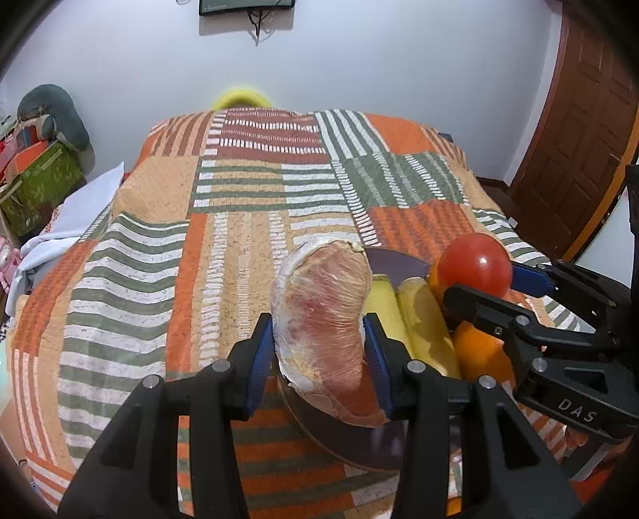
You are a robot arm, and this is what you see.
the peeled pomelo wedge distance to camera	100 millimeters
the striped patchwork bedspread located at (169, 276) distance to camera	196 millimeters
the peeled pomelo wedge - width	40 millimeters
